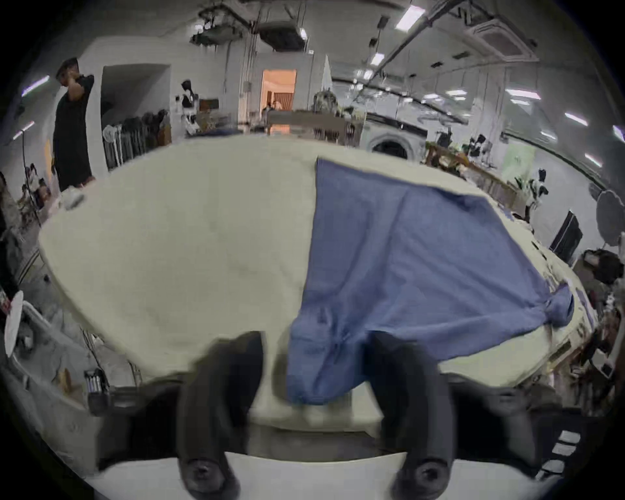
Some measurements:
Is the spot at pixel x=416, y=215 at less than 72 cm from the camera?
yep
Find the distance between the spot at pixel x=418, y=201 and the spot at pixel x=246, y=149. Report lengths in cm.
Somewhere around 54.3 cm.
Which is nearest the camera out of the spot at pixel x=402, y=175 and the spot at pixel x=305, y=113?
The spot at pixel x=402, y=175 is in front.
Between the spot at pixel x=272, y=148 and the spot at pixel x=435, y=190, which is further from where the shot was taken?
The spot at pixel x=272, y=148 sits farther back.
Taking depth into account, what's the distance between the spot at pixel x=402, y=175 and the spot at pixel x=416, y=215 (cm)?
Estimated: 36.3 cm.
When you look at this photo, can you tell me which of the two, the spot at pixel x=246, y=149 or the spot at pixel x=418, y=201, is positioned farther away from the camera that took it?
I think the spot at pixel x=246, y=149.
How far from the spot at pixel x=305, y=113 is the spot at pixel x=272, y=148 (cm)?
~112.7 cm
